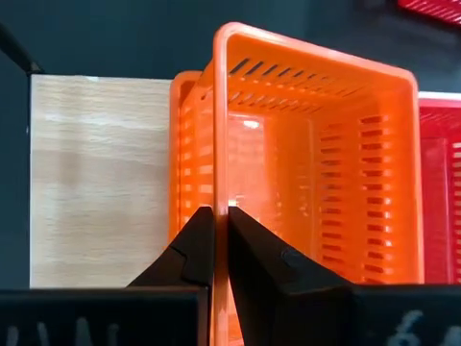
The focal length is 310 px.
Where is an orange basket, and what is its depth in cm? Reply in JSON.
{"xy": [295, 134], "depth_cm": 18.5}
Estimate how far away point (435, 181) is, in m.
0.23
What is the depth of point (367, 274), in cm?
16.2
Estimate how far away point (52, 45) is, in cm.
23.9
